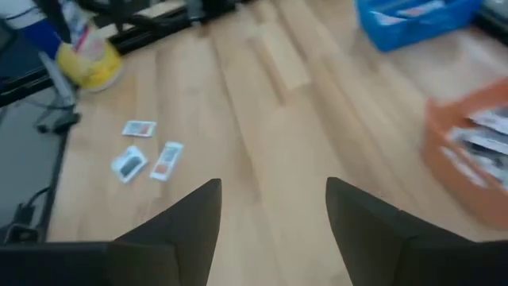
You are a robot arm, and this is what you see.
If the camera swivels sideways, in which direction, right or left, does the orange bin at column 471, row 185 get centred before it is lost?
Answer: Right
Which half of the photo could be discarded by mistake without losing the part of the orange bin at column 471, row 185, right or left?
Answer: Left
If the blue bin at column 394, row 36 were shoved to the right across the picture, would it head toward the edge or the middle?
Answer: The edge
